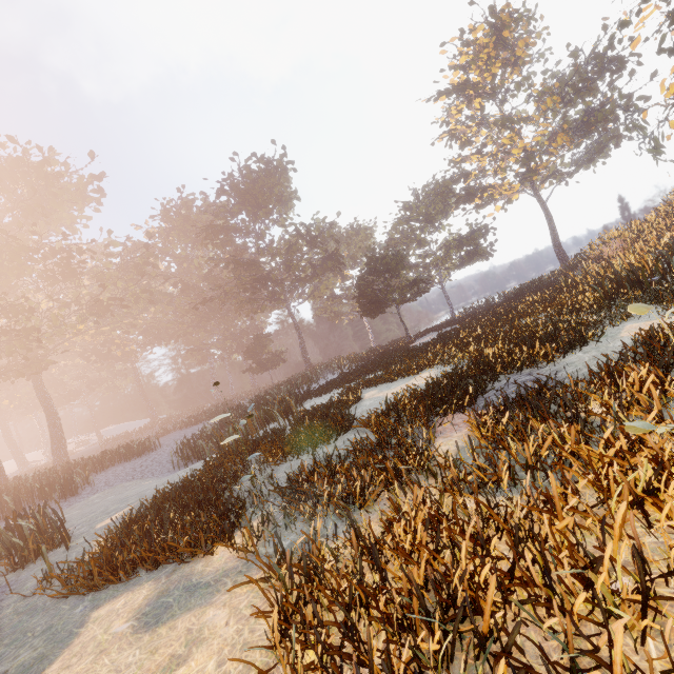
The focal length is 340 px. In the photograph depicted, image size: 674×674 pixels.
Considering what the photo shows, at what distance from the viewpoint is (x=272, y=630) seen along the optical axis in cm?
254

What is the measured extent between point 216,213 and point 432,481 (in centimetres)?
4054

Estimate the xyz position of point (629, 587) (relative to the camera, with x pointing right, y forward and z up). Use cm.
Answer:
(169, 195, -145)

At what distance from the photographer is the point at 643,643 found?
1.79m

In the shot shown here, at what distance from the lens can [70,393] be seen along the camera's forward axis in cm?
5219

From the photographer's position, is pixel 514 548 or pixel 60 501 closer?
pixel 514 548

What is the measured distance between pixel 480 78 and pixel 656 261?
41.9m

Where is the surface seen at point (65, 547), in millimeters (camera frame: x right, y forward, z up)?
(-6384, 7934, -4946)

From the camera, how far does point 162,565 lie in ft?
17.2

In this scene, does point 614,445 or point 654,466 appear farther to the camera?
point 614,445

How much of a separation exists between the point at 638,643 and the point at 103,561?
6821 millimetres

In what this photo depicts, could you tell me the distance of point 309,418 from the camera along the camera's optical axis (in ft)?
36.6

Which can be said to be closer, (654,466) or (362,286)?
(654,466)

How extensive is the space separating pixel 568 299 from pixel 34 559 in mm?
19250

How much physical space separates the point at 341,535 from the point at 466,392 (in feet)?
14.0

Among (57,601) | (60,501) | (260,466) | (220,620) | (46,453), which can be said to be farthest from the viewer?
(46,453)

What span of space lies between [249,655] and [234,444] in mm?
8499

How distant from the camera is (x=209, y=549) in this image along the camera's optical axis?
5.19 m

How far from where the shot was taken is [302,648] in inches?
100

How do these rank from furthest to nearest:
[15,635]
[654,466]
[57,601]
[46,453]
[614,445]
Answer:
[46,453]
[57,601]
[15,635]
[614,445]
[654,466]

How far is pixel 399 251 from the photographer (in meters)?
28.2

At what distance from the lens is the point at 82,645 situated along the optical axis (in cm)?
390

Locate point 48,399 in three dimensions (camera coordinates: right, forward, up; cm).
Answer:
(-3069, 3591, -668)
